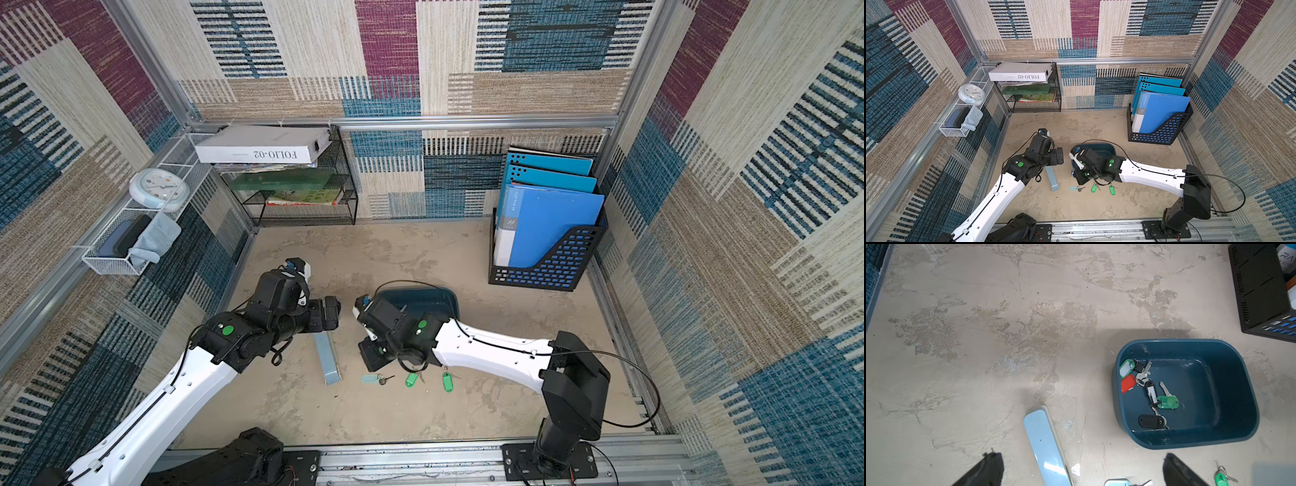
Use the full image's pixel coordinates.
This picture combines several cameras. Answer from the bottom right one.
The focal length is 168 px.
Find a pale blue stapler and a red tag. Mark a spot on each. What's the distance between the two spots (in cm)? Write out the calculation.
Pale blue stapler: at (1050, 459), depth ≈ 22.9 cm
Red tag: at (1128, 383), depth ≈ 32.5 cm
Difference across the image ≈ 15.9 cm
Depth difference = 32.5 - 22.9 = 9.6 cm
Distance = √(difference across the image² + depth difference²) = √(15.9² + 9.6²) = 18.6 cm
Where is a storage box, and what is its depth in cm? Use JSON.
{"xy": [1213, 386], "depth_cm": 35.2}
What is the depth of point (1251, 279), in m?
0.401
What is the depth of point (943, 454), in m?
0.264
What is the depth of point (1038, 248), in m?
0.393
